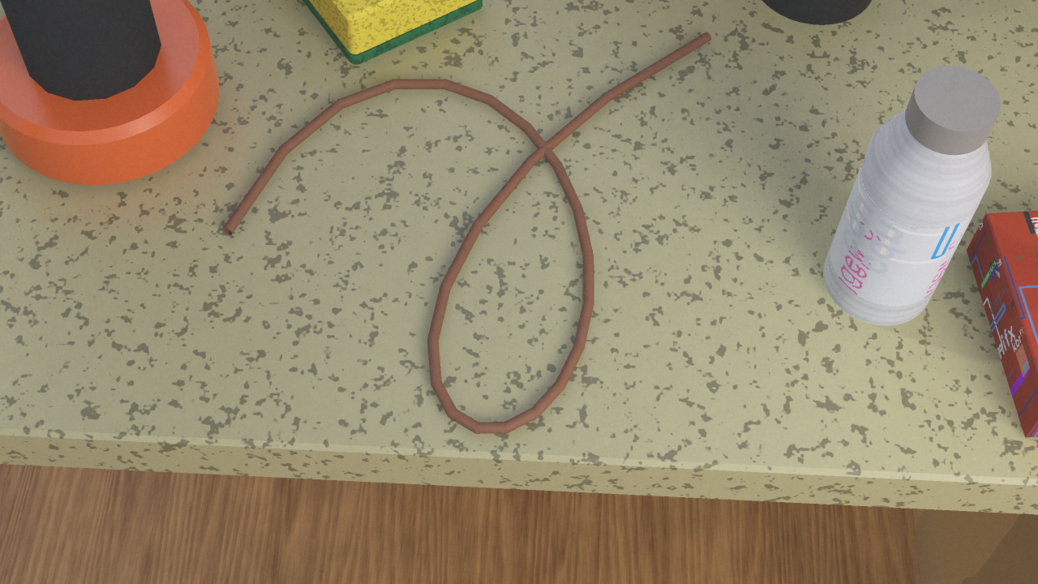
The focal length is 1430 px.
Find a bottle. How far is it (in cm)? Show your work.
Location: (913, 198)
Opposite edges: (860, 167), (969, 222)
Apparent size = √((969 - 860)² + (222 - 167)²) = 122 px
True size ≈ 4.4 cm
Distance from the camera = focal length · true size / apparent size = 1430 · 4.4 / 122 = 51.6 cm
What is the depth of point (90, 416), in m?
0.548
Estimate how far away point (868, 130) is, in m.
0.637
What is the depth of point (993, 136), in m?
0.637
